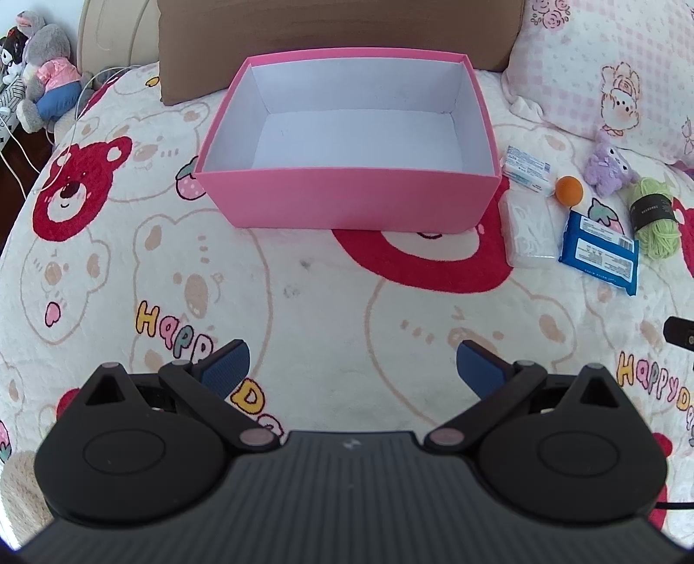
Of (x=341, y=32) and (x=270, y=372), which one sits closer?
(x=270, y=372)

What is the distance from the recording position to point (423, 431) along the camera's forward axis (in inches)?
10.00

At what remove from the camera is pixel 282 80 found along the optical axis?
344mm

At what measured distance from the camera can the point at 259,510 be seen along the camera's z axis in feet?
0.135

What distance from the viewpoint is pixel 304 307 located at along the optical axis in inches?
12.29

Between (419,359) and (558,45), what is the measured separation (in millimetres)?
495

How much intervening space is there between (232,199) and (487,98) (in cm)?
40.3

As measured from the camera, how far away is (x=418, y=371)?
28.2 cm

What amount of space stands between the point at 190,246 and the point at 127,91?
0.438 m

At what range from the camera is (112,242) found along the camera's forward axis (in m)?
0.342

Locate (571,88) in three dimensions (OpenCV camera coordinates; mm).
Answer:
(334, -271, 346)

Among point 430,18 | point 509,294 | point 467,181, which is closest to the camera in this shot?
point 467,181

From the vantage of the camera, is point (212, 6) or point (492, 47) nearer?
point (212, 6)

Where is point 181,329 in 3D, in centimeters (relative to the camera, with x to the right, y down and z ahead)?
(-17.6, 6.5, 30.2)

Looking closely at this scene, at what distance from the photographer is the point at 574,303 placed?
0.997 feet

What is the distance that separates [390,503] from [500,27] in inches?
22.17

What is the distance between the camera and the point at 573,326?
0.292 meters

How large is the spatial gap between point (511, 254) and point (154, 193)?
44.8 centimetres

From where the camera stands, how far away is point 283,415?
0.873 feet

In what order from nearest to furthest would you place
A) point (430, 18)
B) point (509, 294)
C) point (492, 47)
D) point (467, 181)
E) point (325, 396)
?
point (467, 181) < point (325, 396) < point (509, 294) < point (430, 18) < point (492, 47)

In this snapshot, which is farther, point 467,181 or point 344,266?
point 344,266

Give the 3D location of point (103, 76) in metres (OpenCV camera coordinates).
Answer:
(-0.652, -0.507, 0.551)

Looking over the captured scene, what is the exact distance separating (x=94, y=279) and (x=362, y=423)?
36.2 cm
